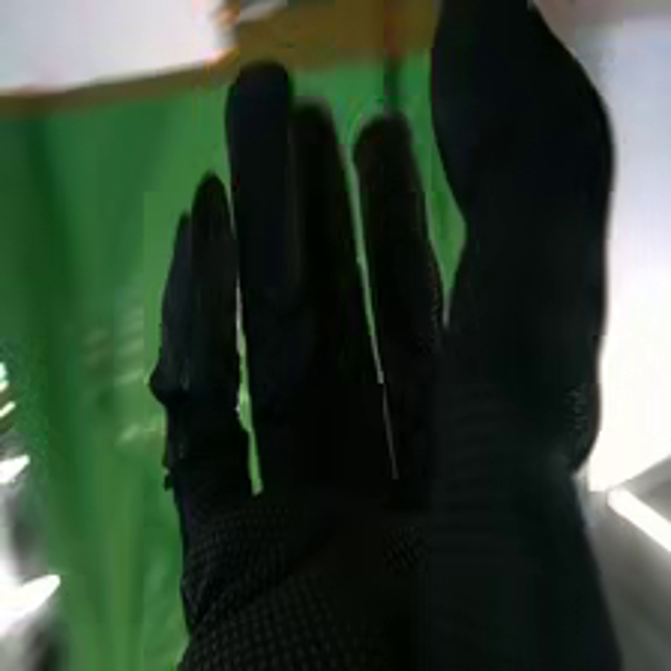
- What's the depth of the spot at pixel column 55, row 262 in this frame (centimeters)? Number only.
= 107.8
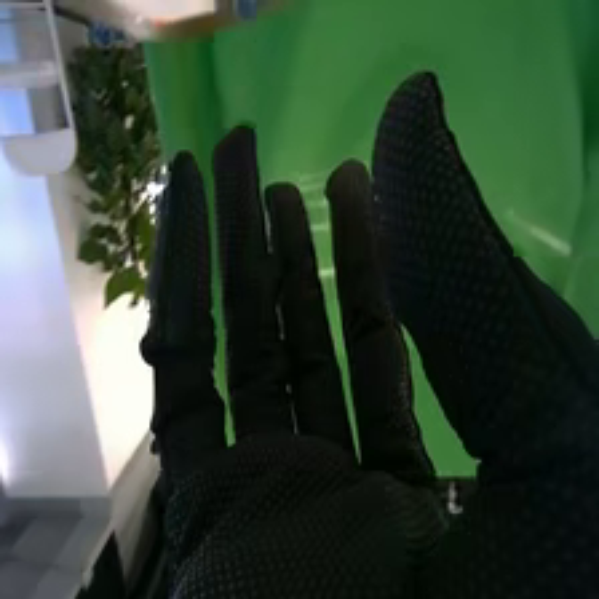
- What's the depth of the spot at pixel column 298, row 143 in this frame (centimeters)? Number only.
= 116.9
